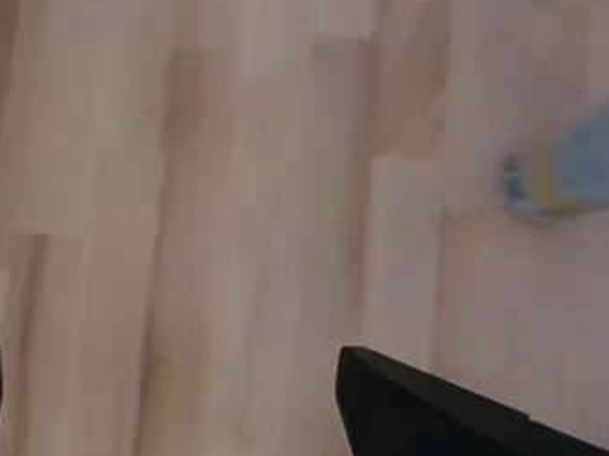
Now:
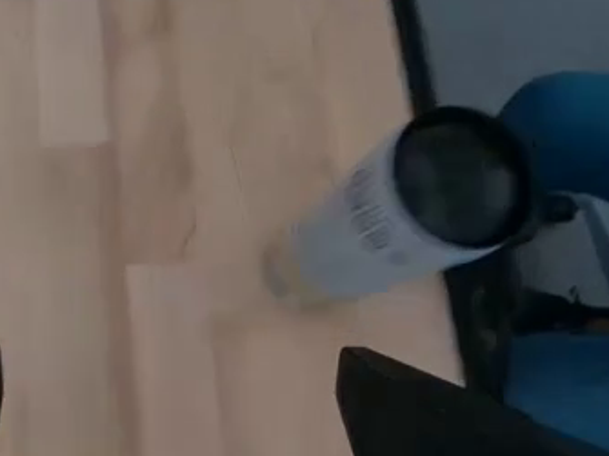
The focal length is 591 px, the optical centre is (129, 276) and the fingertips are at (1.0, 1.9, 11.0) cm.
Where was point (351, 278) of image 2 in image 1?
out of view
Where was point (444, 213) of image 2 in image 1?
out of view
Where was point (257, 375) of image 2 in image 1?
[475, 272]
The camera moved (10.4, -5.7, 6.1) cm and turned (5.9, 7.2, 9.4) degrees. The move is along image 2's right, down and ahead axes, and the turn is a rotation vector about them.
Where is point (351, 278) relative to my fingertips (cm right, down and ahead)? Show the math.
Same point in image 1: out of view, so can't triangulate
Depth ≈ 27.3 cm
Right of the camera = (x - centre x) · depth / focal length = (351 - 129) · 27.3 / 591 = 10.3 cm
Down from the camera = (y - centre y) · depth / focal length = (278 - 276) · 27.3 / 591 = 0.1 cm
Offset = (right, down, depth) - fingertips = (10.3, 0.1, 27.3) - (1.0, 1.9, 11.0) = (9.3, -1.8, 16.3) cm
Would closing now pinch that exact spot? no
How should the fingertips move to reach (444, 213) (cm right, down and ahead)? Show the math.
Same point in image 1: out of view, so can't triangulate
Depth ≈ 21.8 cm
Right of the camera = (x - centre x) · depth / focal length = (444 - 129) · 21.8 / 591 = 11.6 cm
Down from the camera = (y - centre y) · depth / focal length = (213 - 276) · 21.8 / 591 = -2.3 cm
Offset = (right, down, depth) - fingertips = (11.6, -2.3, 21.8) - (1.0, 1.9, 11.0) = (10.6, -4.2, 10.8) cm
Would closing now pinch that exact spot? no
